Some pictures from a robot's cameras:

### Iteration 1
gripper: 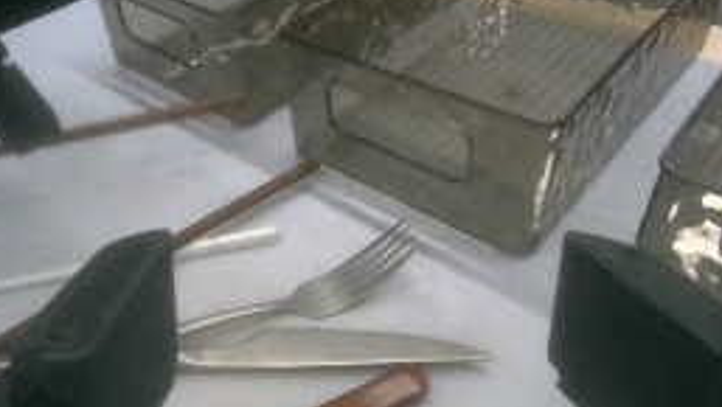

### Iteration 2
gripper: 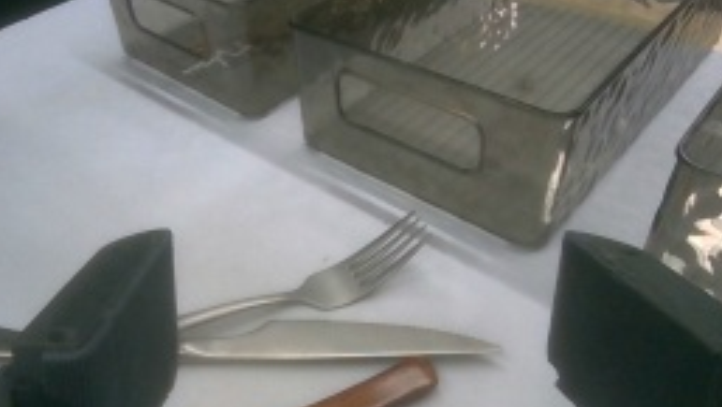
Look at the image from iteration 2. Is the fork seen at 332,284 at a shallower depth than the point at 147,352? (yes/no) no
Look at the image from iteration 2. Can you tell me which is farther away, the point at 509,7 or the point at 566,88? the point at 509,7
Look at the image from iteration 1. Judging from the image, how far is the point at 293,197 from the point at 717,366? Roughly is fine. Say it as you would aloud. two hundred seventy-five millimetres
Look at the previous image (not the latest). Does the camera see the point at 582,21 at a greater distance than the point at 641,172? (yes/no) yes
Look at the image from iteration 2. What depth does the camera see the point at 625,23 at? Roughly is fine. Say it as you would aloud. four hundred fifty-three millimetres
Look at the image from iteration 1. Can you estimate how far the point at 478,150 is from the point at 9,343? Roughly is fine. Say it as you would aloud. two hundred twenty-five millimetres
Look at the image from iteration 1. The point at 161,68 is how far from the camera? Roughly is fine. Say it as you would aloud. four hundred ten millimetres
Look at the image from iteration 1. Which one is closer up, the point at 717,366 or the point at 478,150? the point at 717,366
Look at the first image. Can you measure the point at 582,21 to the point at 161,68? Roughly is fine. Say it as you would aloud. three hundred seven millimetres
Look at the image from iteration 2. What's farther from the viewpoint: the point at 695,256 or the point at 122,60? the point at 122,60
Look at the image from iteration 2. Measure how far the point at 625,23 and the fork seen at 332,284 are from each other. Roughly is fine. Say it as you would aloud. three hundred eleven millimetres
